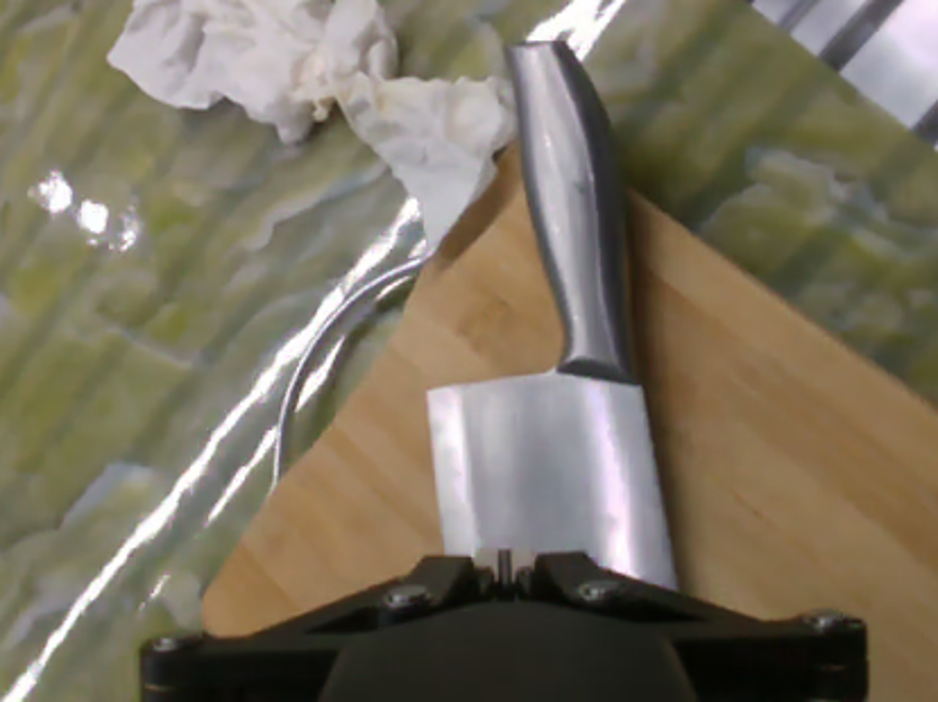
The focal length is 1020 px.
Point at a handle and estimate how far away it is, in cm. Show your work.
Position in the image: (569, 166)
Edge pixels: (550, 44), (605, 379)
Apparent span = sqrt((605 - 550)**2 + (379 - 44)**2) = 339 px
Physical span ~ 11.4 cm
Depth = focal length * physical span / apparent span = 1020 * 11.4 / 339 = 34.3 cm
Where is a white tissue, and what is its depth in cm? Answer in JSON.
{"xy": [241, 35], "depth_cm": 42.5}
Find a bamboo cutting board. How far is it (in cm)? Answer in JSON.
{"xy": [846, 508], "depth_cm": 30.8}
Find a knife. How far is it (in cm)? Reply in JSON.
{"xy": [540, 438], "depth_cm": 34.1}
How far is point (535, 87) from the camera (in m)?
0.344
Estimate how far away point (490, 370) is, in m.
0.361
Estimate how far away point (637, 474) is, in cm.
32.5
